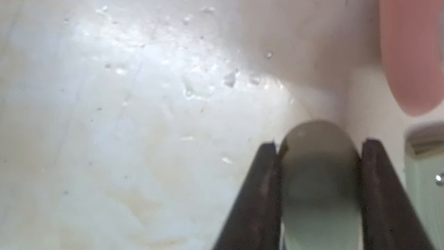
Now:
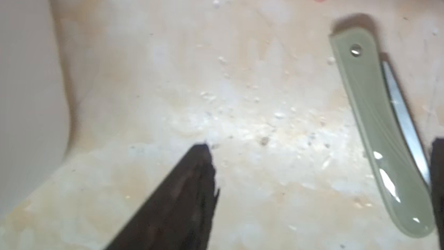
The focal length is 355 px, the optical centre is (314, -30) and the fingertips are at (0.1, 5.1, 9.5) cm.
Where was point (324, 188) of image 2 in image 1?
out of view
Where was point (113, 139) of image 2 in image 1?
[14, 245]
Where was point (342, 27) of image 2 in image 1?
[428, 143]
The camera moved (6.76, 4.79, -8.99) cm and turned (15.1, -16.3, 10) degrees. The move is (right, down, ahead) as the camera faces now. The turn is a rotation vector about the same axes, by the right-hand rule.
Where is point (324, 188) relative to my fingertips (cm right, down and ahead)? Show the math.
In image 1: out of view, so can't triangulate
Depth ≈ 18.9 cm
Right of the camera ≈ 0.5 cm
Down from the camera ≈ 10.8 cm
From the fingertips = (right, down, depth) - fingertips = (0.5, 10.8, 18.9) - (0.1, 5.1, 9.5) = (0.4, 5.7, 9.4) cm
Would the fingertips close on that exact spot? no
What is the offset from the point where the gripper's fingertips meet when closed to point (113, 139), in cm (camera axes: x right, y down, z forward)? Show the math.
In image 1: (14, 245)
Lens distortion: small
With the camera's turn undone = (14, 245) rotated by (-15.1, 16.3, -10) degrees = (161, 409)
Shift in y = 409 - 139 = 270 px
Pixels from centre = 409 - (-30) = 439 px
Depth = (focal length * move down - pixels from centre * move ahead) / shift = (355 * 4.79 - 439 * (-8.99)) / 270 = (1700.45 - (-3946.61)) / 270 = 5647.06 / 270 = 20.9 cm
Right of the camera ≈ -11.8 cm
Down from the camera ≈ 9.3 cm
From the fingertips = (right, down, depth) - fingertips = (-11.8, 9.3, 20.9) - (0.1, 5.1, 9.5) = (-11.9, 4.2, 11.4) cm
Would the fingertips close on that exact spot? no
